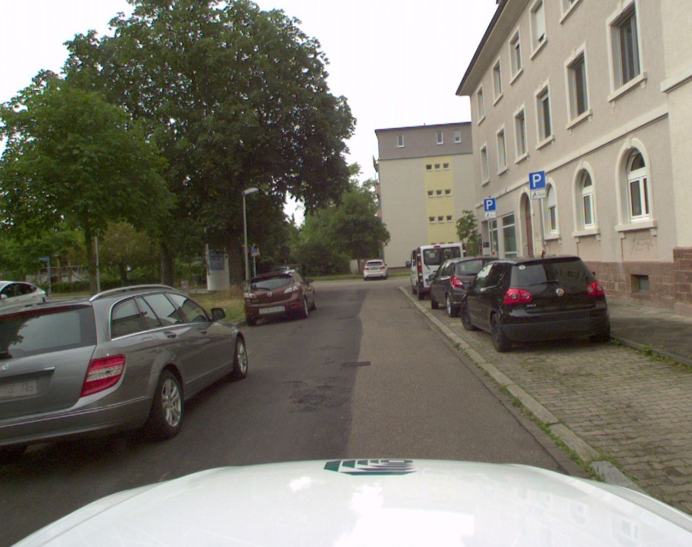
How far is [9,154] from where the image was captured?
1450 cm

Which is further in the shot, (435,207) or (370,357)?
(435,207)

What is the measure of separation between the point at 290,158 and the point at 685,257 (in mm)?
17525

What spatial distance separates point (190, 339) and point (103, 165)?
12103 mm

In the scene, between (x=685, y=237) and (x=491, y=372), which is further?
(x=685, y=237)

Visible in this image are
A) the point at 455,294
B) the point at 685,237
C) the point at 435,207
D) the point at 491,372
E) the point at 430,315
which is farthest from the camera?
the point at 435,207

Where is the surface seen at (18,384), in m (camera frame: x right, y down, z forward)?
(-2.57, 0.85, 4.37)

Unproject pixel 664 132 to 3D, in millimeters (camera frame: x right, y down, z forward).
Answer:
(6230, -2725, 10340)

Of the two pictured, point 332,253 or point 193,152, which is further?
point 332,253

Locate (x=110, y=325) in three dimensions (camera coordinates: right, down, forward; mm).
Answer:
(-1961, 422, 4596)

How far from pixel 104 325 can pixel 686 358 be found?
6375 mm

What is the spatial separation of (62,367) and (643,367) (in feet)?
20.6

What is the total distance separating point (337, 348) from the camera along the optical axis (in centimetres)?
969

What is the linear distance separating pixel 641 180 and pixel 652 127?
4.32 feet

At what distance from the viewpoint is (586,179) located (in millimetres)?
14803

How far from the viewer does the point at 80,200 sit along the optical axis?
540 inches

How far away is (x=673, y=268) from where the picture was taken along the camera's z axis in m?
10.0

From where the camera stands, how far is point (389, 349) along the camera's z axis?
9166 mm

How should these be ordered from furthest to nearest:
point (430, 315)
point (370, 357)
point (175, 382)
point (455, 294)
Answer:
1. point (430, 315)
2. point (455, 294)
3. point (370, 357)
4. point (175, 382)

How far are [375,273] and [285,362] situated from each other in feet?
111

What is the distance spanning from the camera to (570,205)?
15.4m

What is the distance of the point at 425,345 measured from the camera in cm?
961

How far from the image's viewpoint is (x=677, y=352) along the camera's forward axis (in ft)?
22.1
